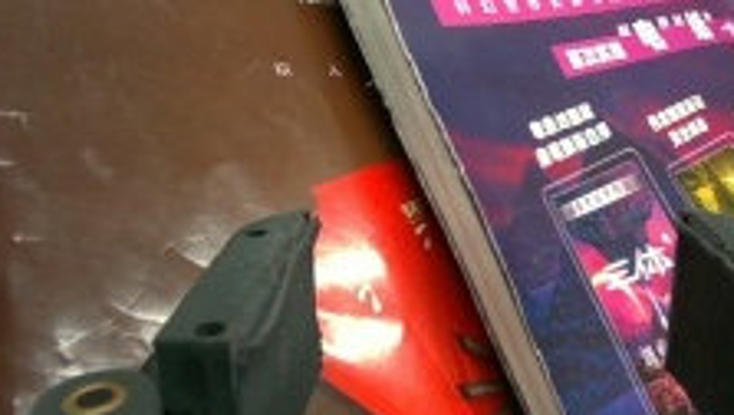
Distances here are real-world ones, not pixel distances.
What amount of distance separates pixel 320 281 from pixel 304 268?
49mm

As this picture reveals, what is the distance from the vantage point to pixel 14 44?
0.453 feet

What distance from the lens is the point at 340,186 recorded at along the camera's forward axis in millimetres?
155

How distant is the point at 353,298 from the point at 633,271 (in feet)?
0.214

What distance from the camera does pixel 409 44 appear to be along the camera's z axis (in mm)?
154

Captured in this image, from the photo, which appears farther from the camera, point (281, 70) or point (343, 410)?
point (281, 70)

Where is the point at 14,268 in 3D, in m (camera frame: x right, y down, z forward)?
(-0.055, 0.010, 0.119)

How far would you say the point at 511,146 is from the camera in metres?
0.158

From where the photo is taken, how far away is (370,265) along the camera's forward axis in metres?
0.148

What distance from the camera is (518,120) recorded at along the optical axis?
0.538 ft

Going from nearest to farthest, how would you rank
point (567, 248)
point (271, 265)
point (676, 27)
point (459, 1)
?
point (271, 265), point (567, 248), point (459, 1), point (676, 27)

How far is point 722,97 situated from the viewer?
0.217 metres

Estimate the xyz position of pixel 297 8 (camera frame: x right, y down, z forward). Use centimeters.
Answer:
(-1.6, -4.8, 17.5)

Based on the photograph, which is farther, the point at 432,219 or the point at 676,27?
the point at 676,27

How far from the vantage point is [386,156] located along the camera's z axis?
164 millimetres

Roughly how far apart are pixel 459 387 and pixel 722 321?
0.220ft

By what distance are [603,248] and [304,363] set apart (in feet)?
0.295

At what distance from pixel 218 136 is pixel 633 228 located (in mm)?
97

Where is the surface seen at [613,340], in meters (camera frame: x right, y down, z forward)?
(0.052, 0.028, 0.145)

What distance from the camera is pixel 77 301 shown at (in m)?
0.121

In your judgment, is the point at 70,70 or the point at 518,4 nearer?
the point at 70,70

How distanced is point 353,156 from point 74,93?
57 millimetres

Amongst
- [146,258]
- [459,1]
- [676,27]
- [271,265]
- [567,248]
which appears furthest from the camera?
[676,27]
